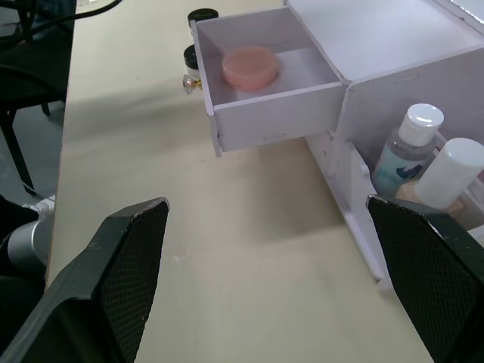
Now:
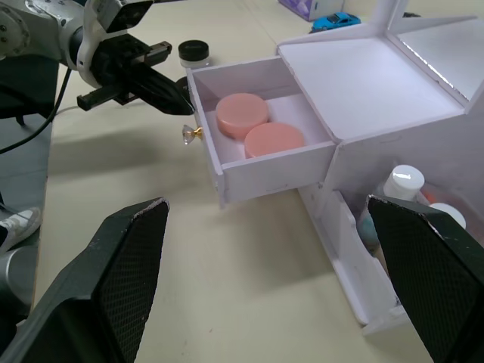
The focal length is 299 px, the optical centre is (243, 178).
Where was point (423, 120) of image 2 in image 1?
[442, 55]
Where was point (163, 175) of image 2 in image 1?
[173, 139]
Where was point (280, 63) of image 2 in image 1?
[288, 13]
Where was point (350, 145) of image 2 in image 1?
[361, 86]
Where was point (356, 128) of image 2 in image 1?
[368, 68]
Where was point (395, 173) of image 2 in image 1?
[410, 113]
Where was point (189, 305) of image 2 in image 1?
[199, 262]
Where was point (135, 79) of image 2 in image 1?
moved
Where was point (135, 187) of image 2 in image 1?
[146, 152]
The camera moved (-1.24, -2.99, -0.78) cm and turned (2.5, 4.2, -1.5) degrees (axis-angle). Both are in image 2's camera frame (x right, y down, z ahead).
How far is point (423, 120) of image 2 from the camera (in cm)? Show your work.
Same point in image 1: (442, 55)
Lens distortion: small
Corrected for the turn = (442, 55) rotated by (-2.5, -4.2, 1.5) degrees = (412, 80)
Parallax in y = 80 − 120 = -40 px
Pixels from centre = 80 − 178 = -98 px
Depth = (focal length × move down − pixels from centre × move ahead) / parallax = (299 × (-2.99) − (-98) × (-0.78)) / (-40) = (-894.01 − 76.44) / (-40) = -970.45 / (-40) = 24.3 cm
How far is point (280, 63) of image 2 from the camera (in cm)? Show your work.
Same point in image 1: (288, 13)
Lens distortion: small
Corrected for the turn = (288, 13) rotated by (-2.5, -4.2, 1.5) degrees = (269, 32)
Parallax in y = 32 − 63 = -31 px
Pixels from centre = 32 − 178 = -146 px
Depth = (focal length × move down − pixels from centre × move ahead) / parallax = (299 × (-2.99) − (-146) × (-0.78)) / (-31) = (-894.01 − 113.88) / (-31) = -1007.89 / (-31) = 32.5 cm
